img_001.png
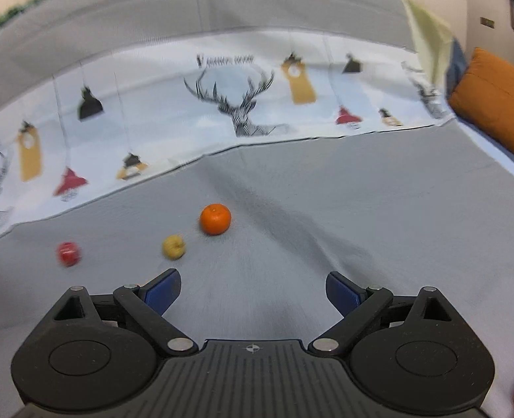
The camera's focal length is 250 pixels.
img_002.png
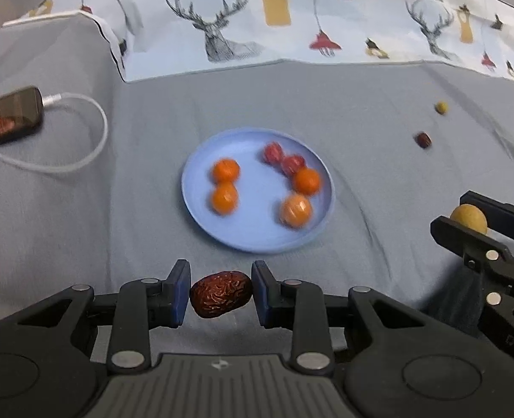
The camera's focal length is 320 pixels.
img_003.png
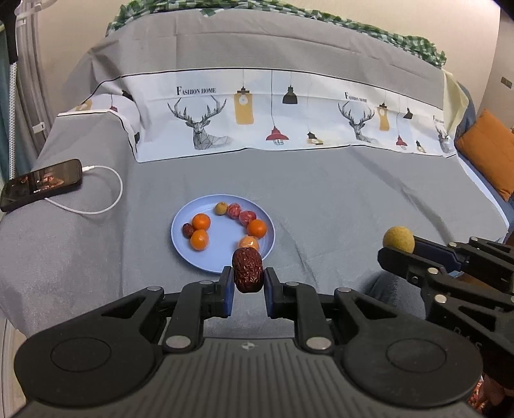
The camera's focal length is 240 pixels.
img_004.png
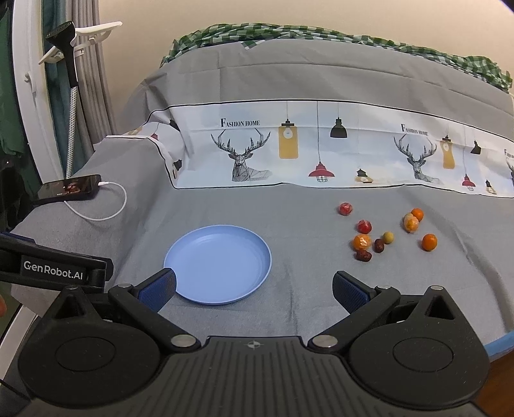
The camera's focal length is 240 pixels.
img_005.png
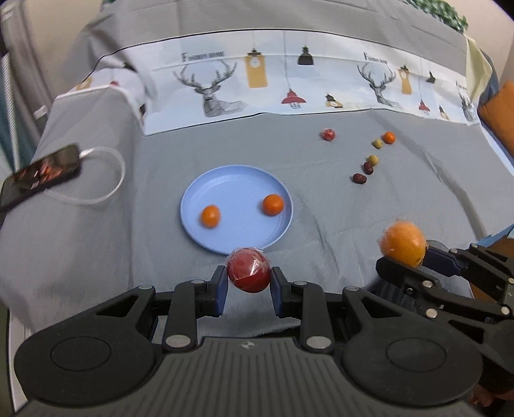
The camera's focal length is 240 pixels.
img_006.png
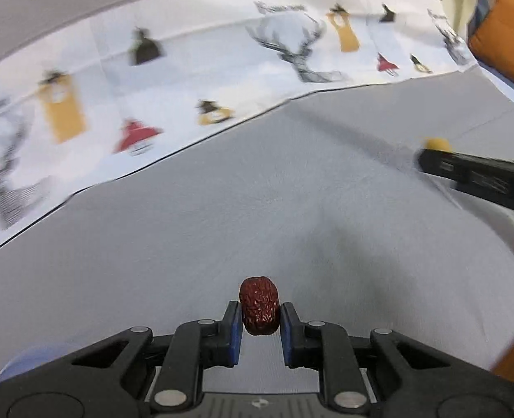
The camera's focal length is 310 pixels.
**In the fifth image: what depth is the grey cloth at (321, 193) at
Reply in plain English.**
0.462 m or so.

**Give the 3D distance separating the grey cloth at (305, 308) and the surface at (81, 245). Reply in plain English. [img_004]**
That's roughly 0.384 m.

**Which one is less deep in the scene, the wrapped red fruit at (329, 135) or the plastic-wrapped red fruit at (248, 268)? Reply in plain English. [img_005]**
It looks like the plastic-wrapped red fruit is nearer.

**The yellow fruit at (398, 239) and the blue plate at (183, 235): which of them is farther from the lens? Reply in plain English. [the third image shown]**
The blue plate is the more distant one.

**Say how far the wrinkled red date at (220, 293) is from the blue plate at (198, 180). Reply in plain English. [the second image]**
Roughly 0.292 m in a straight line.

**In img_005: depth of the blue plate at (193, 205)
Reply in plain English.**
0.423 m, roughly.

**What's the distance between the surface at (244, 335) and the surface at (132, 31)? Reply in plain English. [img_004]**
It's about 1.179 m.

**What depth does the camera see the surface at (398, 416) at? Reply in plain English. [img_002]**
0.044 m from the camera.

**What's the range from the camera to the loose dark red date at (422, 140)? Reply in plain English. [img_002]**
Roughly 0.494 m from the viewpoint.

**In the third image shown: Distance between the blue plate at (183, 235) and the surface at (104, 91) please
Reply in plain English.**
Looks like 0.547 m.

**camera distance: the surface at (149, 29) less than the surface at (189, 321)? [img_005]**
no

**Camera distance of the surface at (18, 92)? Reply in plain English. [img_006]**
Estimated at 0.347 m.

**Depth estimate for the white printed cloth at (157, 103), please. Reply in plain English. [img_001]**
The camera is 0.414 m from the white printed cloth at (157, 103).

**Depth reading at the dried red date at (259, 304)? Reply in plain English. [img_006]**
Looks like 0.134 m.

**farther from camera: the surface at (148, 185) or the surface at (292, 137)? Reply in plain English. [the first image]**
I think the surface at (292, 137).

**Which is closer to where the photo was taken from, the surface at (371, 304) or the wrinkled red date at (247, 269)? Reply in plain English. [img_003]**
The surface at (371, 304) is the nearer one.

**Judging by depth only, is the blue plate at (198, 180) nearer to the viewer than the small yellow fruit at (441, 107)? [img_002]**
yes

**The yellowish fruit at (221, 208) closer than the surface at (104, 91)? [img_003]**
yes

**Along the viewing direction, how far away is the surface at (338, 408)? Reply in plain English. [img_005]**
About 0.036 m.

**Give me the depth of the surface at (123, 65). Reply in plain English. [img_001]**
Its depth is about 0.363 m.

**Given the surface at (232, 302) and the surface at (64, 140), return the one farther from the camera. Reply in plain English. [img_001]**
Looks like the surface at (64, 140).

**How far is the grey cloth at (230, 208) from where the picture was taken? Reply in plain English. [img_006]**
0.356 m from the camera.

